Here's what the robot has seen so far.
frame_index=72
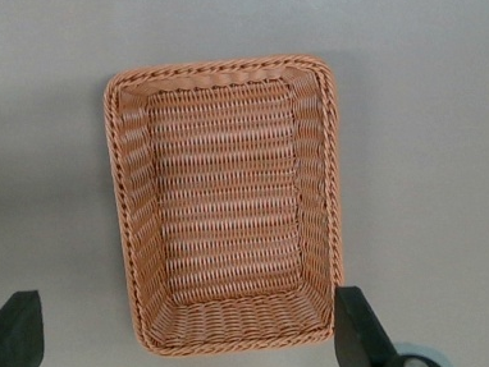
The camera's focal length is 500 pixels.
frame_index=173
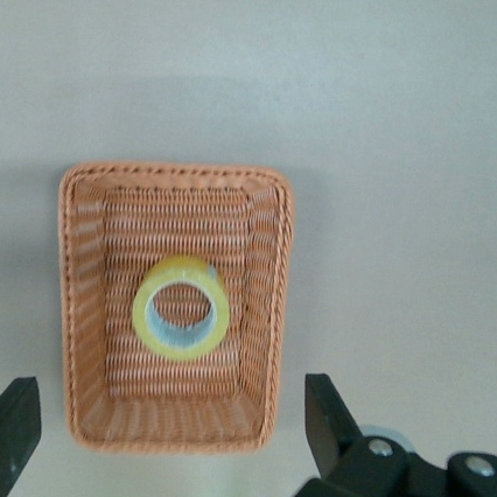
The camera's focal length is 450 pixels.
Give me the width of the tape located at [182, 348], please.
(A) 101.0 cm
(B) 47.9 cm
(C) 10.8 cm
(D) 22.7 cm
C
